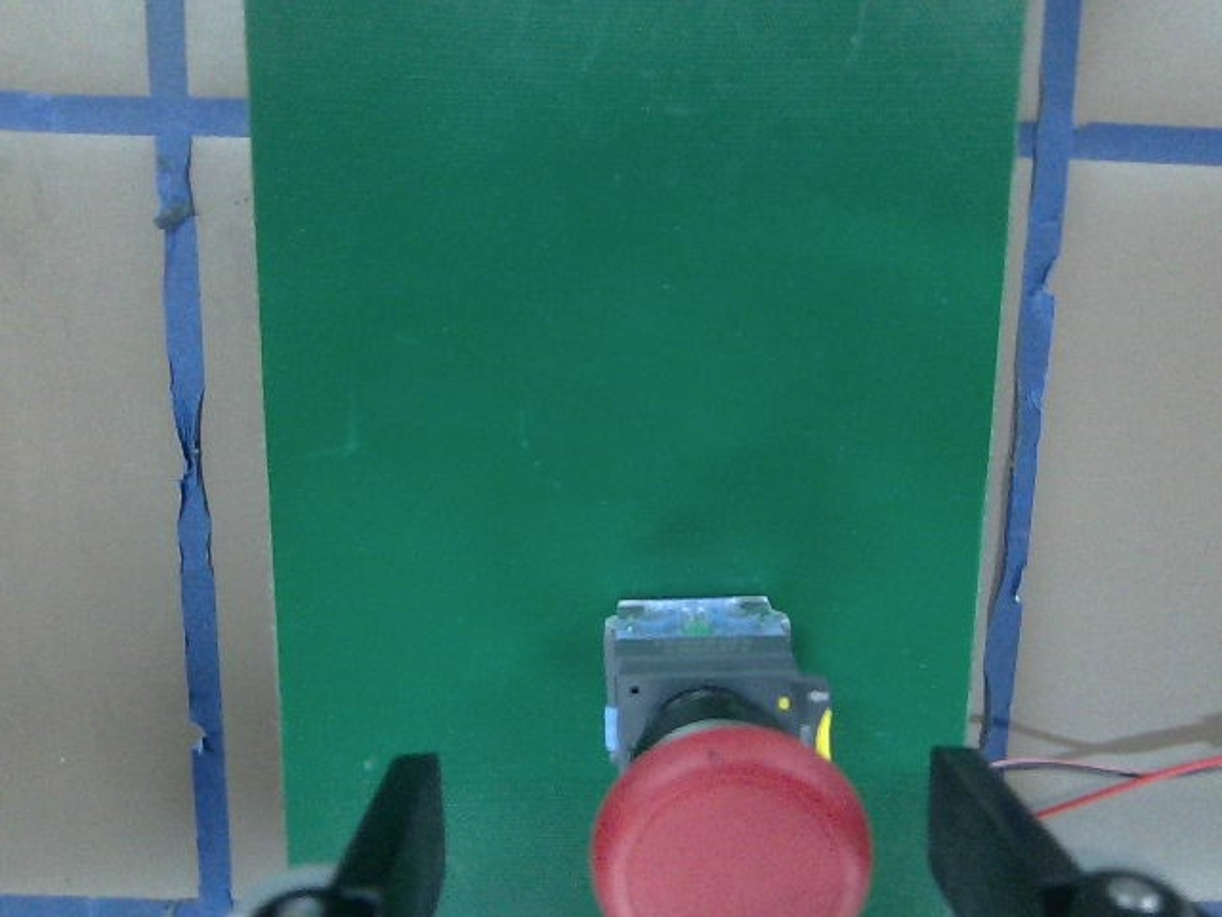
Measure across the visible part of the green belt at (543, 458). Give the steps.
Actual size ~ 14.8 cm
Opposite edges: (270, 458), (988, 458)
Size in pixels = 988 - 270 = 718 px
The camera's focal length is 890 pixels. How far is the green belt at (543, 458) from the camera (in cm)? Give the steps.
Distance from the camera = focal length * actual size / size in pixels = 890 * 14.8 / 718 = 18.3 cm
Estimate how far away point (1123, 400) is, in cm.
25.2
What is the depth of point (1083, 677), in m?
0.266
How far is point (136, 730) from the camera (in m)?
0.268
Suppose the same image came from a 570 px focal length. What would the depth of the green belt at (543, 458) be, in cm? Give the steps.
Distance from the camera = focal length * actual size / size in pixels = 570 * 14.8 / 718 = 11.7 cm
